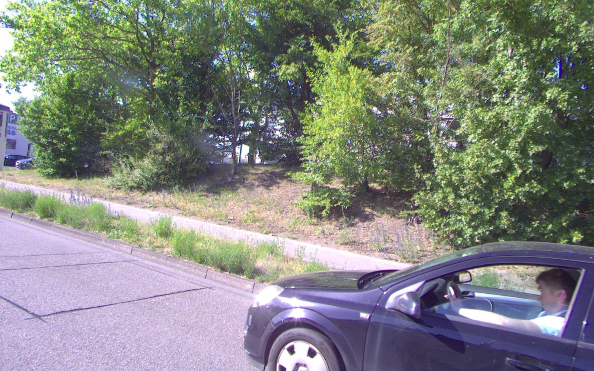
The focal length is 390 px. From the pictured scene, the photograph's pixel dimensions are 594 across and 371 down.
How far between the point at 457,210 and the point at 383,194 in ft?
13.7

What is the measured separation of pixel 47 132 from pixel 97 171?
2.90 m

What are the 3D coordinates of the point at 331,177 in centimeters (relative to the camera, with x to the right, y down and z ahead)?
(116, -26, 1311)

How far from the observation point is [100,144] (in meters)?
19.3

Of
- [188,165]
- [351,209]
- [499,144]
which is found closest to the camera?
[499,144]

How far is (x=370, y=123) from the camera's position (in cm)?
1137

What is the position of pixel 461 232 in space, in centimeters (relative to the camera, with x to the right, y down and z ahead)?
(409, 113, 958)

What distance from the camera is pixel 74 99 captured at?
19084 millimetres

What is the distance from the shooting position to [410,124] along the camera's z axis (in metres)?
11.1

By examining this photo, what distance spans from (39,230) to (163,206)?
5073 mm

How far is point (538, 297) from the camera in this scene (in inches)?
132

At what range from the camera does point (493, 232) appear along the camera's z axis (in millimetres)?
8685

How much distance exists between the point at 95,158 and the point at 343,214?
47.0 ft

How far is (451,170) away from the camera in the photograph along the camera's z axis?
889 cm

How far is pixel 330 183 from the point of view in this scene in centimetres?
1296

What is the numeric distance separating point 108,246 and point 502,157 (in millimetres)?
8366

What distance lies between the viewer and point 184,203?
46.6ft

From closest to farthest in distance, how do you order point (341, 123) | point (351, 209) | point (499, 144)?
point (499, 144), point (341, 123), point (351, 209)

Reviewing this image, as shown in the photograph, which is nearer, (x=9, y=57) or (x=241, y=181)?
(x=241, y=181)

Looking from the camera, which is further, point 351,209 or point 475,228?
point 351,209

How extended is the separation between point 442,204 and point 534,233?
2.00m

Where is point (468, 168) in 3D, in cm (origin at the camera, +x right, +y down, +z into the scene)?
(387, -36, 873)

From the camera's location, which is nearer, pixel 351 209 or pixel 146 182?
pixel 351 209
